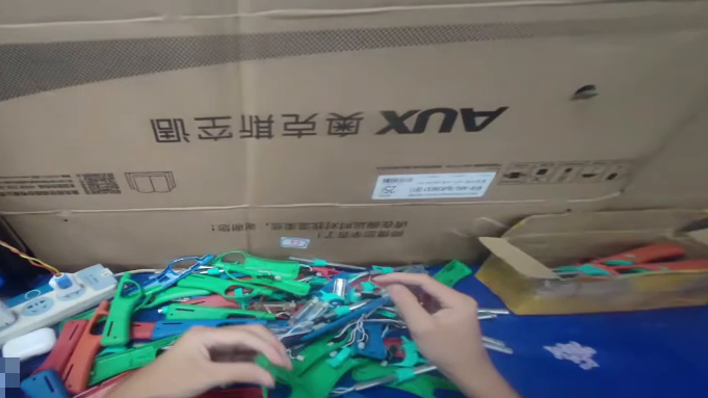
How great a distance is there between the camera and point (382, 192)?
477 millimetres

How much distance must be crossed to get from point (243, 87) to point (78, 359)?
18.00 inches

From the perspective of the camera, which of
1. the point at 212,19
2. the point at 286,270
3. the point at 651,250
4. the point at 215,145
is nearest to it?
the point at 212,19

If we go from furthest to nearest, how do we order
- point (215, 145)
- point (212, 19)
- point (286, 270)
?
point (286, 270)
point (215, 145)
point (212, 19)

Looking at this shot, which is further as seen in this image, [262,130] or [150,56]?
[262,130]

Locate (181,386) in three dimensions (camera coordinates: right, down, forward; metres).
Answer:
(-0.139, 0.208, 0.234)

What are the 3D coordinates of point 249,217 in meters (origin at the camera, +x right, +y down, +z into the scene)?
(-0.147, 0.034, 0.458)

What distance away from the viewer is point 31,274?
1.307 ft

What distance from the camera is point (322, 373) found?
0.360m

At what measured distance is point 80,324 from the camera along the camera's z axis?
0.342m

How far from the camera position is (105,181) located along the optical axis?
0.356 meters

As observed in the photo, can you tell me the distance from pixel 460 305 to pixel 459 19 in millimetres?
333

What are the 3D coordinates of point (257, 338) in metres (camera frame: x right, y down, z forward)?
(-0.082, 0.161, 0.268)

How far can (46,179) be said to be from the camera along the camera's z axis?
0.333 metres

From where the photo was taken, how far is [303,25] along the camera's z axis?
1.035 feet

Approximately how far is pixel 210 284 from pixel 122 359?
166mm

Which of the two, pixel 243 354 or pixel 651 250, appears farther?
pixel 651 250

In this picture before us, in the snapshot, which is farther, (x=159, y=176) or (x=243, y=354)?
(x=159, y=176)

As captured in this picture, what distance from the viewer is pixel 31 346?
0.988 ft

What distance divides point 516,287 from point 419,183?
0.776 feet

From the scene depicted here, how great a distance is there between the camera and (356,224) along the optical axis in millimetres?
514

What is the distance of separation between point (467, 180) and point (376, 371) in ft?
1.086

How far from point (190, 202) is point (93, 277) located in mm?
228
